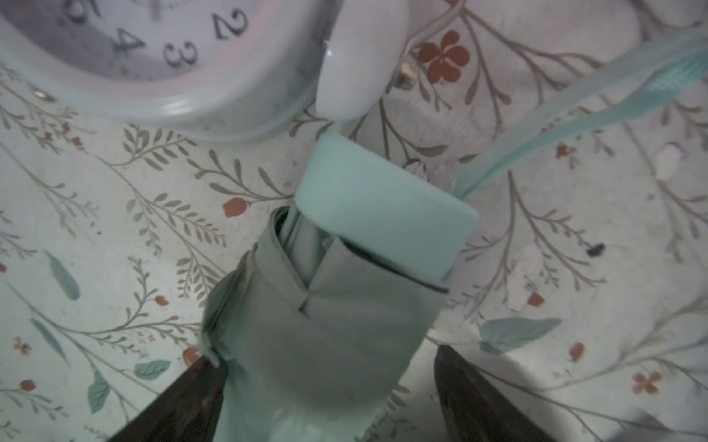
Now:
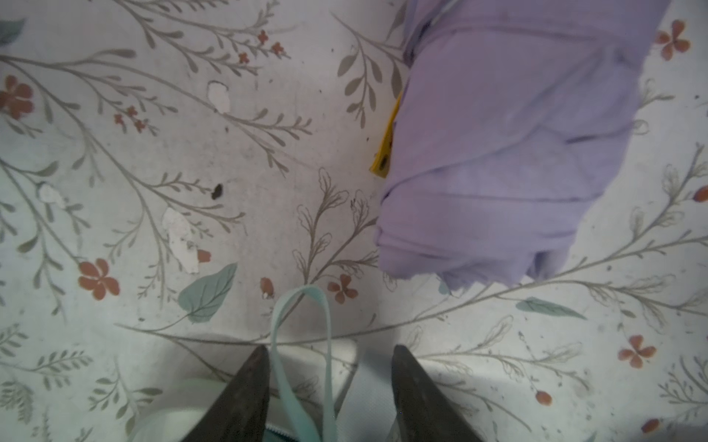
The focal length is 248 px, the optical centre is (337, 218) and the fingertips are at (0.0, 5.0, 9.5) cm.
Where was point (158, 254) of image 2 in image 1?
[490, 279]
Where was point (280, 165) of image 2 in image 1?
[677, 254]
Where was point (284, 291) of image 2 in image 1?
[590, 362]
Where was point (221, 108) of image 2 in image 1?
[662, 173]
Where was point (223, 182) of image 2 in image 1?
[607, 244]
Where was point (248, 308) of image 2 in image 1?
[544, 361]
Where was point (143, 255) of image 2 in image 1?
[475, 273]
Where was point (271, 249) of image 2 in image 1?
[607, 322]
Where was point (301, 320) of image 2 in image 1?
[586, 391]
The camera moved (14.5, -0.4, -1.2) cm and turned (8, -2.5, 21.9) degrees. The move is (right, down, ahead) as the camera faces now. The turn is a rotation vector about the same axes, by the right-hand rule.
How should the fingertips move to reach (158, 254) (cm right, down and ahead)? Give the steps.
In image 1: (490, 279)
Lens distortion: small
With the camera's turn undone = (490, 279) rotated by (-8, 2.5, -21.9) degrees = (529, 250)
Disparity in x = 529 - 158 = 371 px
Pixels from centre = 529 - 337 = 192 px
Depth = (focal length * move right - pixels from centre * move ahead) / disparity = (248 * 14.5 - 192 * (-1.2)) / 371 = (3596 - (-230.4)) / 371 = 3826.4 / 371 = 10.3 cm
Right of the camera = (x - centre x) * depth / focal length = (158 - 337) * 10.3 / 248 = -7.4 cm
Down from the camera = (y - centre y) * depth / focal length = (254 - 218) * 10.3 / 248 = 1.5 cm
From the fingertips = (right, down, depth) - fingertips = (-7.4, 1.5, 10.3) - (0.0, 5.0, 9.5) = (-7.4, -3.5, 0.8) cm
Would the fingertips close on that exact spot? no
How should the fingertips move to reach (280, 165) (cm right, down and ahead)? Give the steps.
In image 1: (677, 254)
Lens distortion: small
With the camera's turn undone = (677, 254) rotated by (-8, 2.5, -21.9) degrees = (702, 152)
Disparity in x = 702 - 280 = 422 px
Pixels from centre = 702 - 337 = 365 px
Depth = (focal length * move right - pixels from centre * move ahead) / disparity = (248 * 14.5 - 365 * (-1.2)) / 422 = (3596 - (-438)) / 422 = 4034 / 422 = 9.6 cm
Right of the camera = (x - centre x) * depth / focal length = (280 - 337) * 9.6 / 248 = -2.2 cm
Down from the camera = (y - centre y) * depth / focal length = (165 - 218) * 9.6 / 248 = -2.1 cm
From the fingertips = (right, down, depth) - fingertips = (-2.2, -2.1, 9.6) - (0.0, 5.0, 9.5) = (-2.2, -7.1, 0.1) cm
Would the fingertips close on that exact spot? no
